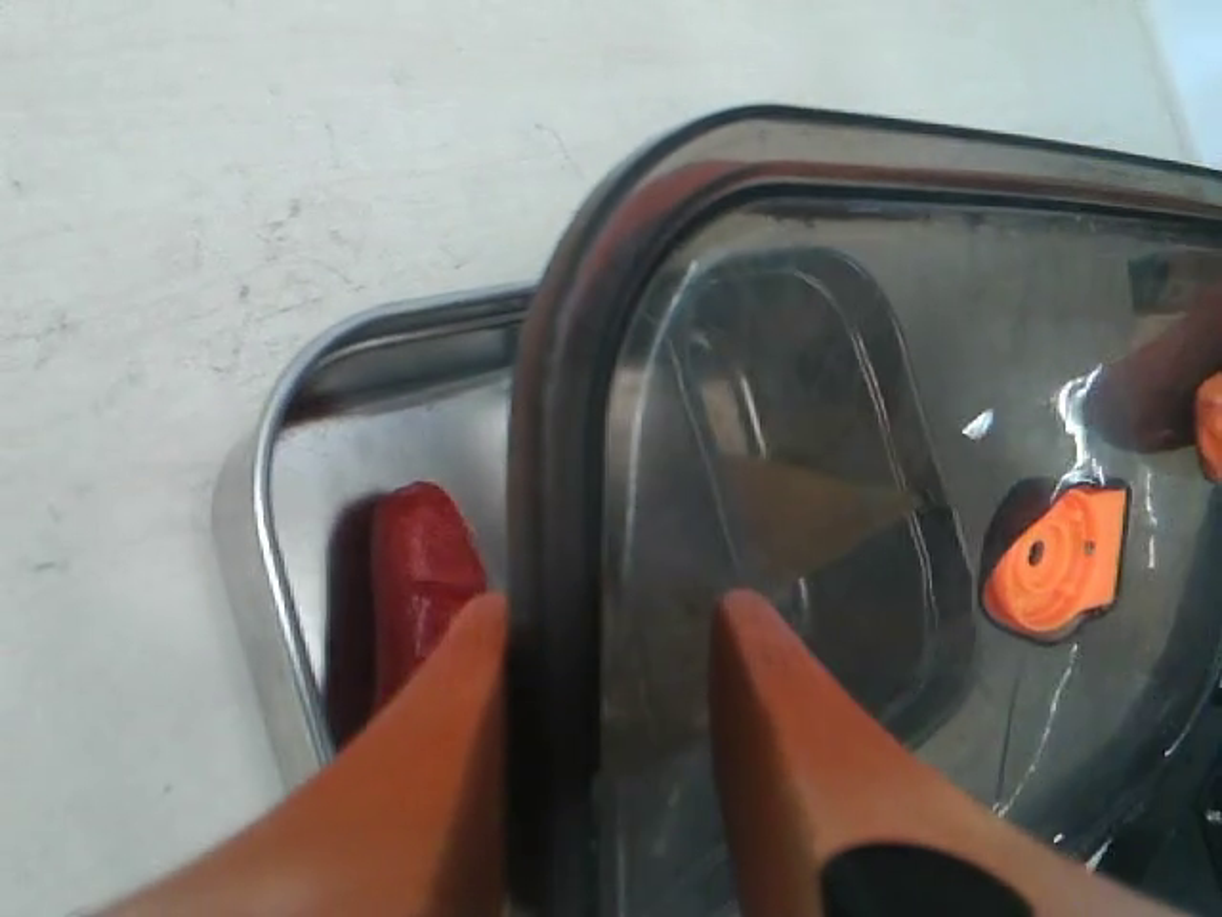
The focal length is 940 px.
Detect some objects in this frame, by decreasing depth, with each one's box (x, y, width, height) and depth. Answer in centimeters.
metal tray: [214, 287, 317, 500]; 25.0 cm
red object: [370, 481, 117, 228]; 22.4 cm

